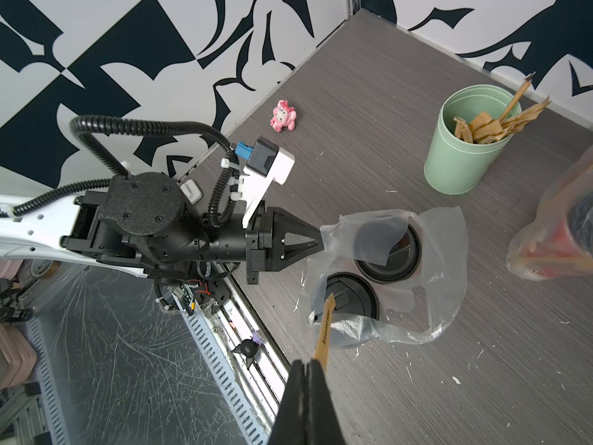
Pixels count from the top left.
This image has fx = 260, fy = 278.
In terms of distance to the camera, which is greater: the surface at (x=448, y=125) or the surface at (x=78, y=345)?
surface at (x=78, y=345)
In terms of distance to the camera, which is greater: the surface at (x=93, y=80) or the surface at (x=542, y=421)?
surface at (x=93, y=80)
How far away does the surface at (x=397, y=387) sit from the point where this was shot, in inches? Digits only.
16.8
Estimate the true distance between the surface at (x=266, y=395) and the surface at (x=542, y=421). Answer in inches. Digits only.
17.3
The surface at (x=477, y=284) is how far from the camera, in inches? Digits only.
17.2
